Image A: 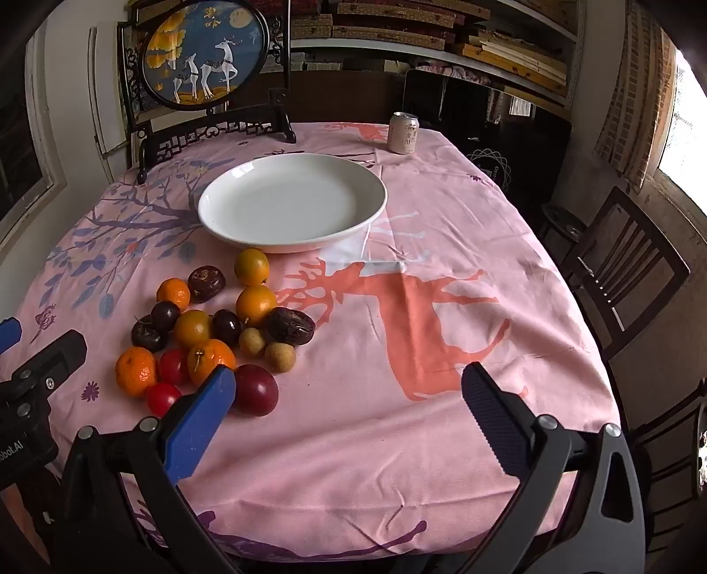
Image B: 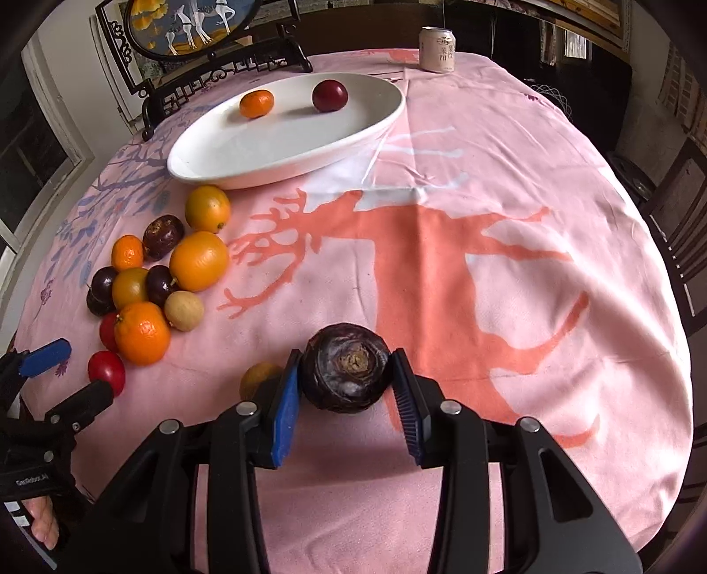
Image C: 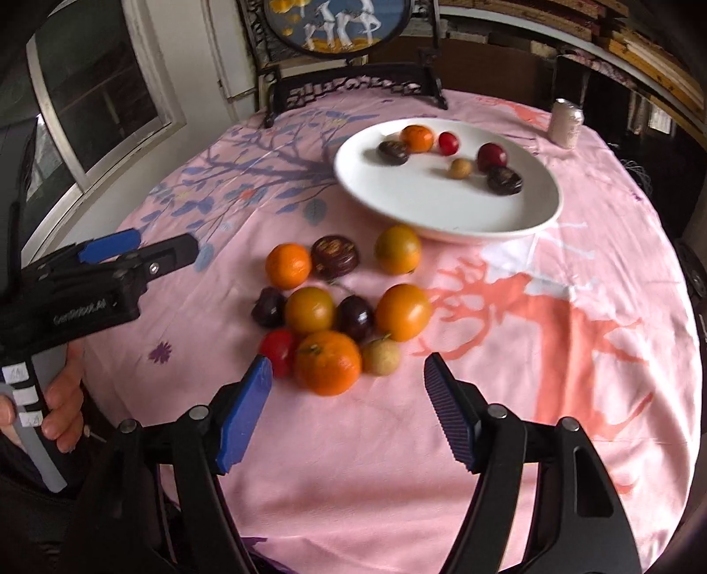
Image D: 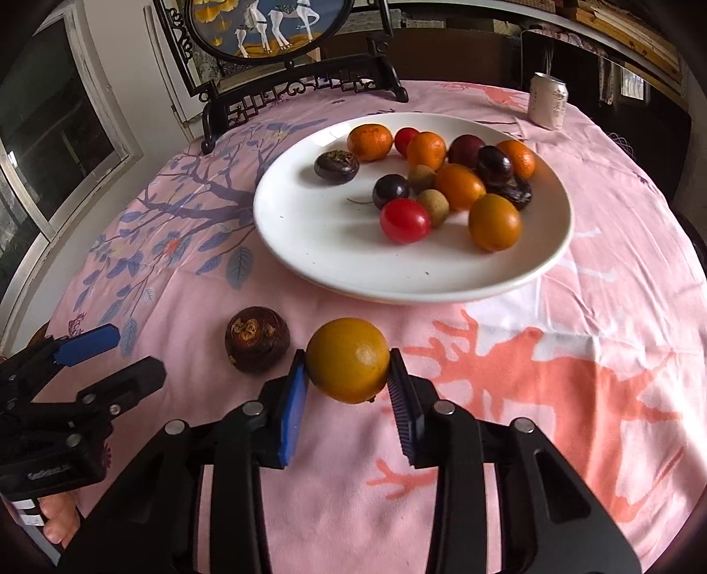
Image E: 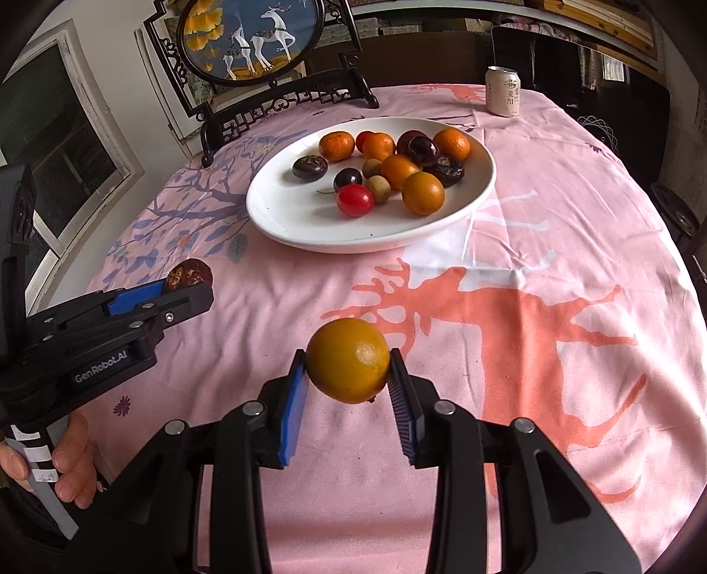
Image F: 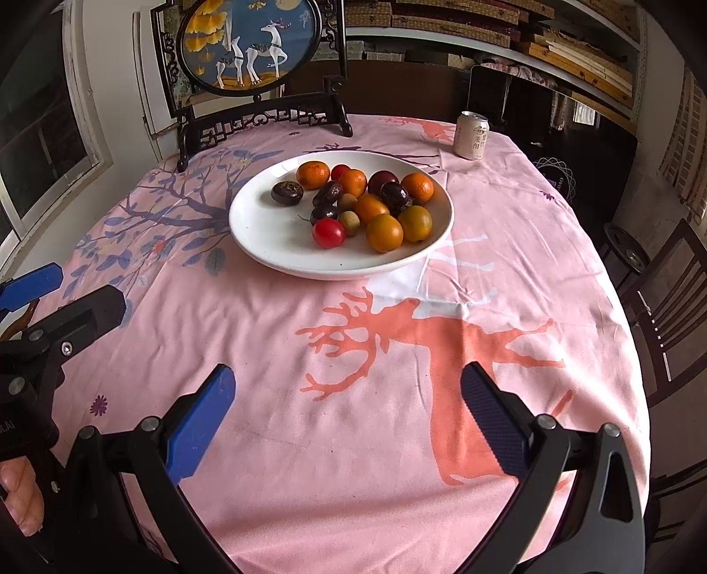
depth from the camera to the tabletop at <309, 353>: 21.2 centimeters.
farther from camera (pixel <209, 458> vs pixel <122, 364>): Pixel <122, 364>.
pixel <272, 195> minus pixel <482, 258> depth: 5.0 centimeters.
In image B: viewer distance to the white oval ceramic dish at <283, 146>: 23.6 centimeters.
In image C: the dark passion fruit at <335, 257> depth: 21.4 centimeters.
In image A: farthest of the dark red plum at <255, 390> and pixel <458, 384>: Pixel <458, 384>.
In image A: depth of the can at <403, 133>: 50.8 centimeters.
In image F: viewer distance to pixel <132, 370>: 19.1 centimeters.
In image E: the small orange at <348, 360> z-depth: 10.2 centimeters.
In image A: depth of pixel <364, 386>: 20.7 centimeters.
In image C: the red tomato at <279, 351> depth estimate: 16.6 centimeters.
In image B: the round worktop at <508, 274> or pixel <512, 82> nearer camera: The round worktop at <508, 274>.
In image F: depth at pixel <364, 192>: 32.9 centimeters.
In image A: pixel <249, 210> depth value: 35.2 centimeters.
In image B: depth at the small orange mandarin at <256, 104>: 26.4 centimeters.
